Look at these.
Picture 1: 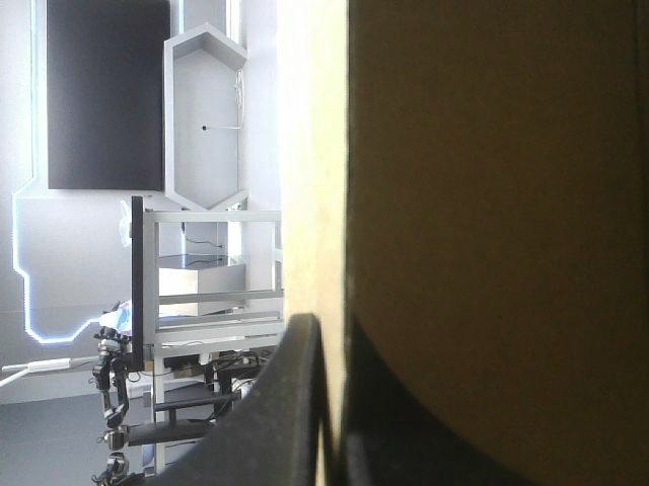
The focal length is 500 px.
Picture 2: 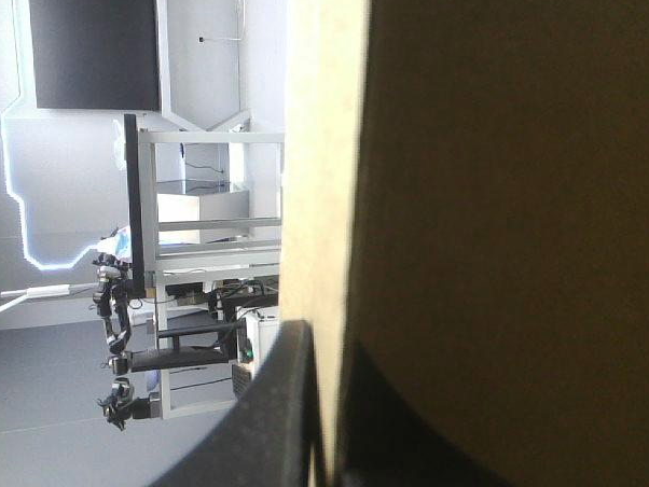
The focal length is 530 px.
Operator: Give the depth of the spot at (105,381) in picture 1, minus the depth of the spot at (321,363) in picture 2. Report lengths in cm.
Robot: 272 cm
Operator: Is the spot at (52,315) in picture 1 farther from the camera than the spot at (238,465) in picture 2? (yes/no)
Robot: yes
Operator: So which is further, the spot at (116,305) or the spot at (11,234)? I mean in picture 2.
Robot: the spot at (11,234)
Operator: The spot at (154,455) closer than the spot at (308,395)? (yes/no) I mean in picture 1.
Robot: no
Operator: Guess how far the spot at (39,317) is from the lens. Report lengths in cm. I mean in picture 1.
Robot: 483 cm
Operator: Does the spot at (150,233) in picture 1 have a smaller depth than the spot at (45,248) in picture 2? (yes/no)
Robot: yes
